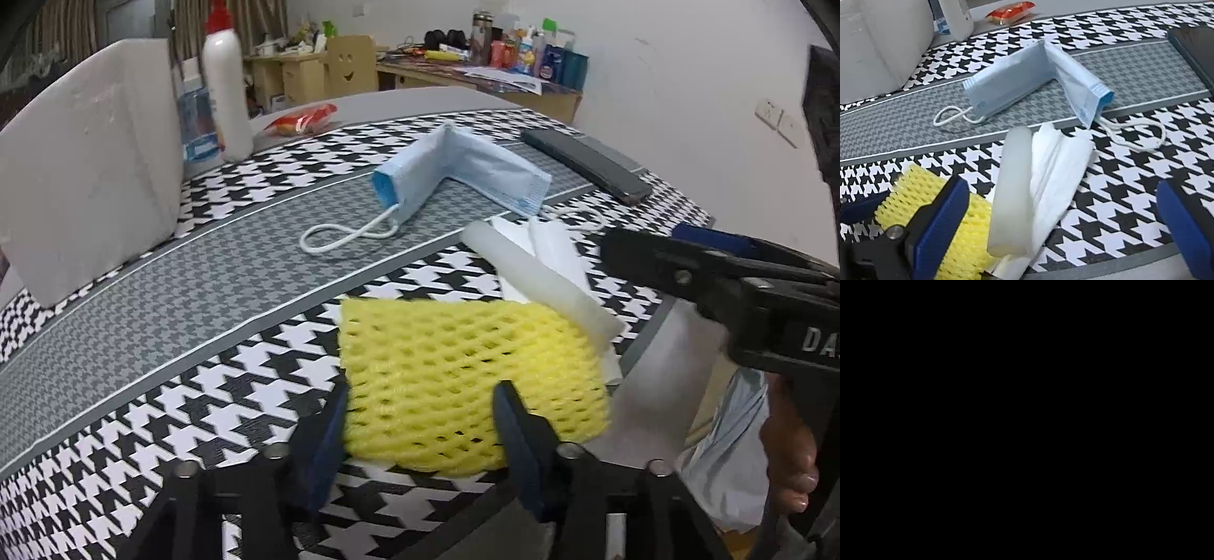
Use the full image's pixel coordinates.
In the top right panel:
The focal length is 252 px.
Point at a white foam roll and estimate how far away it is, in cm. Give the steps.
Position in the image: (1013, 191)
Opposite edges: (994, 190), (1031, 194)
Apparent span = sqrt((1031 - 994)^2 + (194 - 190)^2) = 37 px
Physical span: about 2.5 cm
Distance from the camera = focal length * physical span / apparent span = 252 * 2.5 / 37 = 17.0 cm
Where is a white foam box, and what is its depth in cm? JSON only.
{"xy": [869, 44], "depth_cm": 24.8}
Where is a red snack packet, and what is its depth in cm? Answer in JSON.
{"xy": [1013, 11], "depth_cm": 38.1}
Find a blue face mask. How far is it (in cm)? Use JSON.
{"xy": [1038, 81], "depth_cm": 25.2}
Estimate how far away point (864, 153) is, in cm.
22.5
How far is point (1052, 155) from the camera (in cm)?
18.8
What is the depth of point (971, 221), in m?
0.150
